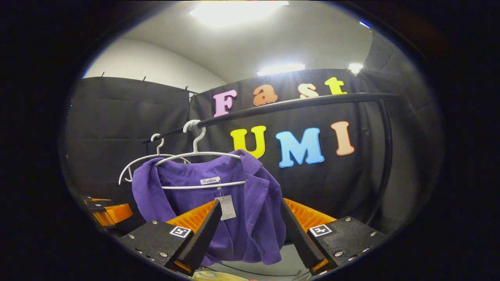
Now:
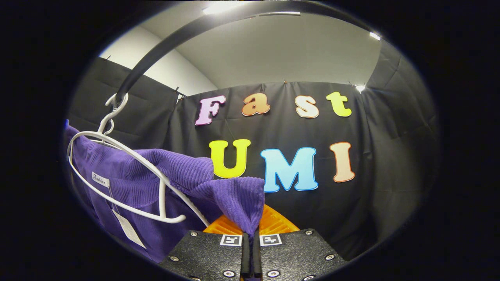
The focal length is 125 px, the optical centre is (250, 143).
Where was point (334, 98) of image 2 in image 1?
[332, 83]
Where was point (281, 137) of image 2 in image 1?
[290, 121]
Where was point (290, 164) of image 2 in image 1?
[299, 142]
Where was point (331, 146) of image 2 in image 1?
[332, 125]
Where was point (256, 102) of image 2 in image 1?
[264, 92]
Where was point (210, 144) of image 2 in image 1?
[231, 133]
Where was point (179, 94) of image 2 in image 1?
[190, 92]
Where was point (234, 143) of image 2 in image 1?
[252, 129]
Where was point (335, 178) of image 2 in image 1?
[337, 152]
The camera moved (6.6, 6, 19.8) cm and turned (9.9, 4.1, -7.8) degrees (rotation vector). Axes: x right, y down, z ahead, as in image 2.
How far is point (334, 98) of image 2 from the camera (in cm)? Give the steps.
Match in image 1: (332, 83)
Lens distortion: too large to triangulate
Depth ≈ 84.9 cm
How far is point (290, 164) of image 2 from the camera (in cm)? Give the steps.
Match in image 1: (299, 142)
Lens distortion: small
Without the rotation = (299, 142) rotated by (-9.9, -4.1, 7.8) degrees = (288, 170)
Disparity in y = 170 - 164 = 6 px, too small to triangulate
Depth ≈ 77.4 cm
